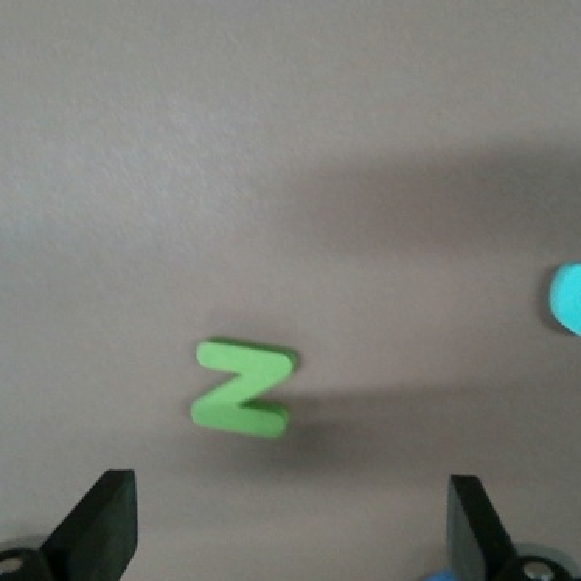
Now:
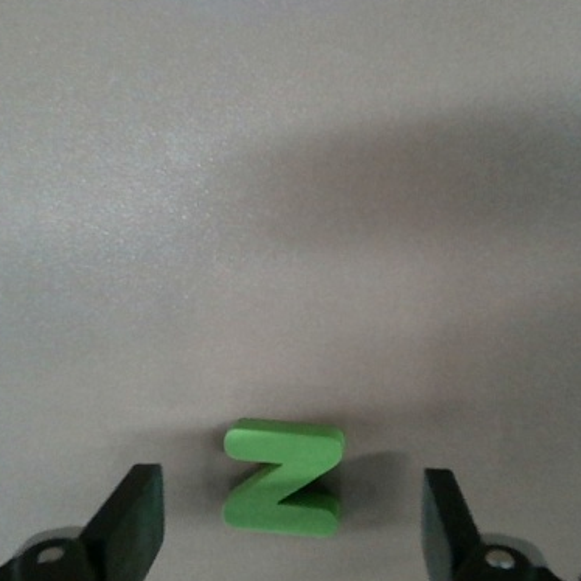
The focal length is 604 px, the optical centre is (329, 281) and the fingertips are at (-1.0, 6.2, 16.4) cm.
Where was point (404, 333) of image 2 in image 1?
[352, 282]
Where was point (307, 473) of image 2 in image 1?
[262, 382]
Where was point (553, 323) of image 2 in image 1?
[472, 278]
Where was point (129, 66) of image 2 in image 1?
[143, 39]
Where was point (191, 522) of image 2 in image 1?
[166, 420]
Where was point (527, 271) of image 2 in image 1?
[456, 239]
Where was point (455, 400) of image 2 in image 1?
[390, 335]
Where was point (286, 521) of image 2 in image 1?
[244, 420]
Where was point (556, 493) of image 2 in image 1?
[468, 417]
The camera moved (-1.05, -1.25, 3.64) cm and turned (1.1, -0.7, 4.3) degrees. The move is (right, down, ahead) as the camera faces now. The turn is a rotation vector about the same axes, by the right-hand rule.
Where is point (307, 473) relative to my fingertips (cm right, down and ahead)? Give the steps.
In image 1: (262, 382)
Lens distortion: small
With the camera's turn undone = (262, 382) rotated by (-1.1, 0.7, -4.3) degrees = (277, 398)
Shift in y = 398 - 473 = -75 px
Pixels from centre = 398 - 281 = 117 px
Depth = (focal length · move down - pixels from centre · move ahead) / shift = (604 · (-1.25) - 117 · 3.64) / (-75) = (-755 - 425.88) / (-75) = -1180.88 / (-75) = 15.7 cm
Right of the camera = (x - centre x) · depth / focal length = (307 - 329) · 15.7 / 604 = -0.6 cm
Down from the camera = (y - centre y) · depth / focal length = (473 - 281) · 15.7 / 604 = 5.0 cm
From the fingertips = (right, down, depth) - fingertips = (-0.6, 5.0, 15.7) - (-1.0, 6.2, 16.4) = (0.4, -1.2, -0.7) cm
Between the fingers? maybe
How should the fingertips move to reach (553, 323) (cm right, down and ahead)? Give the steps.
In image 1: (472, 278)
Lens distortion: small
With the camera's turn undone = (472, 278) rotated by (-1.1, 0.7, -4.3) degrees = (480, 279)
Shift in x = 480 - 553 = -73 px
Pixels from centre = 480 - 329 = 151 px
Depth = (focal length · move right - pixels from centre · move ahead) / shift = (604 · (-1.05) - 151 · 3.64) / (-73) = (-634.2 - 549.64) / (-73) = -1183.84 / (-73) = 16.2 cm
Right of the camera = (x - centre x) · depth / focal length = (553 - 329) · 16.2 / 604 = 6.0 cm
Down from the camera = (y - centre y) · depth / focal length = (323 - 281) · 16.2 / 604 = 1.1 cm
From the fingertips = (right, down, depth) - fingertips = (6.0, 1.1, 16.2) - (-1.0, 6.2, 16.4) = (7.0, -5.1, -0.2) cm
Between the fingers? no
